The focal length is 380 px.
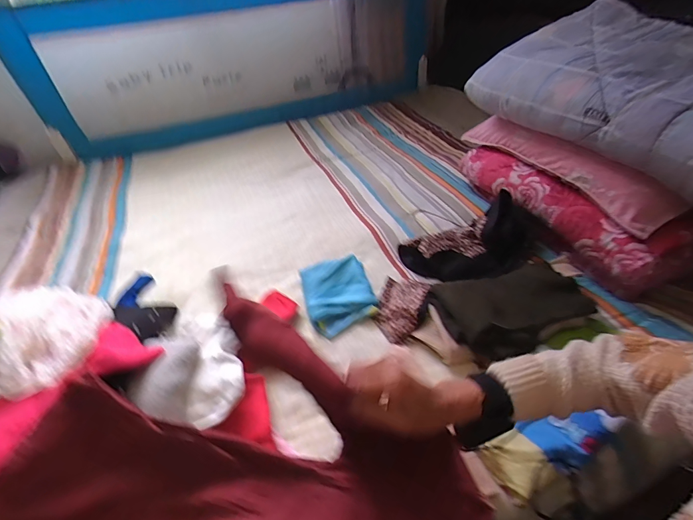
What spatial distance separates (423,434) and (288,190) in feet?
3.198

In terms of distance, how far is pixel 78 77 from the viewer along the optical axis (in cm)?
128.4

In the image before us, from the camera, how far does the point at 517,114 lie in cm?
90.8

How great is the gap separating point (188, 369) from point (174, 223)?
2.101ft

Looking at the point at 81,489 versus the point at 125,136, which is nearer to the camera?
the point at 81,489

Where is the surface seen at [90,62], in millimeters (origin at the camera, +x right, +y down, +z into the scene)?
(-866, -671, 1273)

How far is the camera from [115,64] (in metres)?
1.310

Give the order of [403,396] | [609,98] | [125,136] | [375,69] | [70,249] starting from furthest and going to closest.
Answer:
[375,69]
[125,136]
[70,249]
[609,98]
[403,396]

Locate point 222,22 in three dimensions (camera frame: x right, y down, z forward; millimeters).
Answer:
(-433, -828, 1309)

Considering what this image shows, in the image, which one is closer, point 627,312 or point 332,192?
point 627,312

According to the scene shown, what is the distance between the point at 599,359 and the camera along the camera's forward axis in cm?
41.0

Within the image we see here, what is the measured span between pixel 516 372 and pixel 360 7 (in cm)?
156.5

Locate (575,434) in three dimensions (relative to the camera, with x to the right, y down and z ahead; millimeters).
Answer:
(356, 272, 584)

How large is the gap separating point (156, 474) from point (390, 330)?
1.510 ft

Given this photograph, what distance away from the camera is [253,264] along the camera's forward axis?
3.208 ft

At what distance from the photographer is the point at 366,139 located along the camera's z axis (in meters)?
1.459

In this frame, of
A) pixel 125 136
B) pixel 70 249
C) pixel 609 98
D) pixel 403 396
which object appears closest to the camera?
pixel 403 396

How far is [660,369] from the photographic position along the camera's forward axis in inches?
12.99

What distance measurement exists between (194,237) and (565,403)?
38.54 inches

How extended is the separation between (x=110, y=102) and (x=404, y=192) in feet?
3.645

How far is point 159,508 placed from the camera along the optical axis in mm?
508

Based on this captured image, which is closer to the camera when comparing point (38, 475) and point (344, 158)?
point (38, 475)

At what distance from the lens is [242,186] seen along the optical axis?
129.5 centimetres
